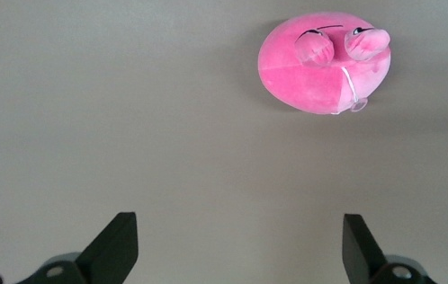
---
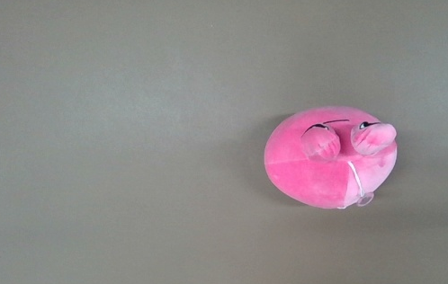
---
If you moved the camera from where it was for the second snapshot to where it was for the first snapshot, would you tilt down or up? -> down
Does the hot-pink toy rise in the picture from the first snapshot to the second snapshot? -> no
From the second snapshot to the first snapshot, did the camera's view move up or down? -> down
